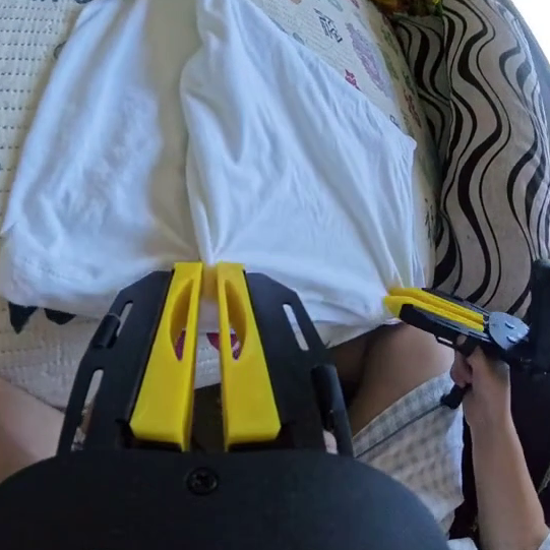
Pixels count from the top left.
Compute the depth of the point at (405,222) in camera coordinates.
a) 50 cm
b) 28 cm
a) 50 cm
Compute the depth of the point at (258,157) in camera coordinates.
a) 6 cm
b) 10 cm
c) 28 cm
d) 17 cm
c) 28 cm
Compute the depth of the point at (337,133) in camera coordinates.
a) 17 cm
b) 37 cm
b) 37 cm
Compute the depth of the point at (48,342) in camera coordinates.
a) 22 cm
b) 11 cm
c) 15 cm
c) 15 cm
